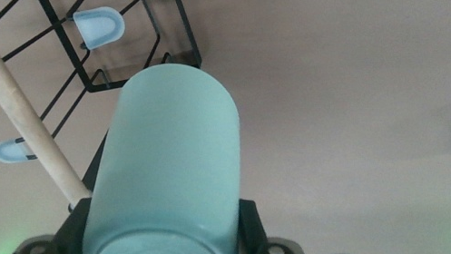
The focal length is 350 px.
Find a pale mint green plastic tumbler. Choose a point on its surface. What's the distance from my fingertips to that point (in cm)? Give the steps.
Where the fingertips would meet: at (169, 216), depth ≈ 16.4 cm
Pale mint green plastic tumbler: at (161, 234), depth ≈ 10.9 cm
Ahead = object depth − fingertip depth = 10.9 − 16.4 = -5.5 cm
Right of the fingertips ≈ 0.1 cm
Down from the fingertips ≈ -1.4 cm
Total distance = √(ahead² + right² + down²) = √((-5.5)² + 0.1² + (-1.4)²) = 5.7 cm
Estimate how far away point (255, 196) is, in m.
0.462
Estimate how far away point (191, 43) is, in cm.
34.2
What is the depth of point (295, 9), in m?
0.319
